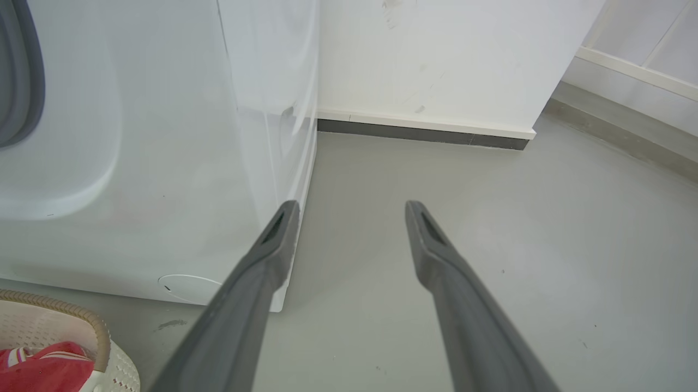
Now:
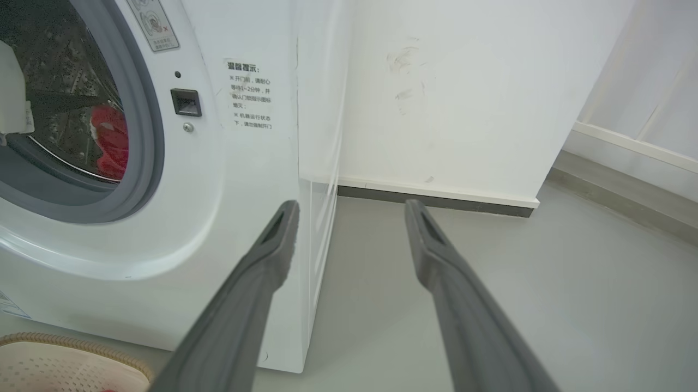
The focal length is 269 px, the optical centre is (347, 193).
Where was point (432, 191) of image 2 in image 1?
[422, 123]
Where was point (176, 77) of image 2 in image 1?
out of view
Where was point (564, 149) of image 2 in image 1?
[563, 79]
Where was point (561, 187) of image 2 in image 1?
[556, 119]
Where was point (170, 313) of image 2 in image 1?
[120, 258]
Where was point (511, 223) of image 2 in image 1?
[504, 156]
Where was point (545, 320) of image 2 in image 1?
[535, 252]
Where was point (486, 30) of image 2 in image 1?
out of view
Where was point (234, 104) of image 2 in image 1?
out of view
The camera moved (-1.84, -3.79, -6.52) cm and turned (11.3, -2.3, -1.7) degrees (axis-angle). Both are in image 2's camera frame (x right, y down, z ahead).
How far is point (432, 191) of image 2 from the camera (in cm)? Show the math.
In image 1: (422, 123)
Lens distortion: small
With the camera's turn undone = (422, 123) rotated by (-11.3, 2.3, 1.7) degrees = (433, 179)
Parallax in y = 179 - 191 = -12 px
Pixels from centre = 179 - 193 = -14 px
Depth = (focal length · move down - pixels from centre · move ahead) / parallax = (269 · (-3.79) - (-14) · (-6.52)) / (-12) = (-1019.51 - 91.28) / (-12) = -1110.79 / (-12) = 92.6 cm
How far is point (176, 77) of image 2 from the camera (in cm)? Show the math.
In image 1: out of view, so can't triangulate
Estimated depth ≈ 21.5 cm
